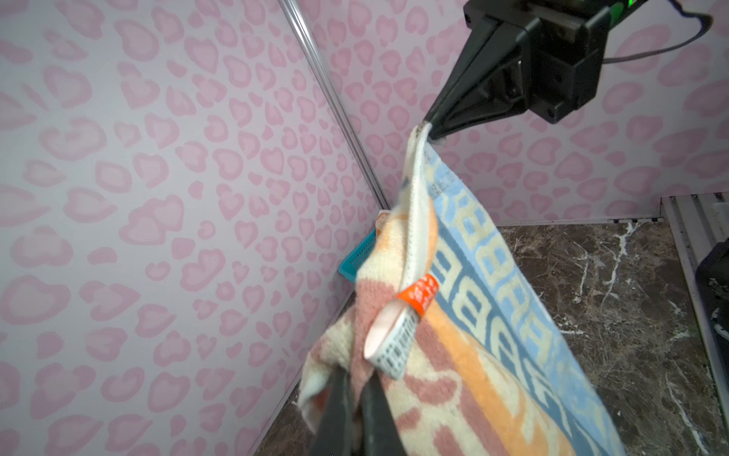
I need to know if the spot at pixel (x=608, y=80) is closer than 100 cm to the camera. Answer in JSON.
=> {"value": true}
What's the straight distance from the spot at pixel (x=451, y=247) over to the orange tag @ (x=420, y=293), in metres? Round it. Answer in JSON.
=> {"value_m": 0.09}
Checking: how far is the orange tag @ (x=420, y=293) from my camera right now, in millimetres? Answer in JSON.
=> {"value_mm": 89}
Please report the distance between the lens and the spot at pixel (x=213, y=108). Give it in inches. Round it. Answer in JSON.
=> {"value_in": 24}
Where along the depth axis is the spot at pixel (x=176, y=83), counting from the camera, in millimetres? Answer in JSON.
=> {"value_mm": 550}
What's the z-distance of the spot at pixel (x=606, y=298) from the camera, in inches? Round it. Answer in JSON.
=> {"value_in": 19}
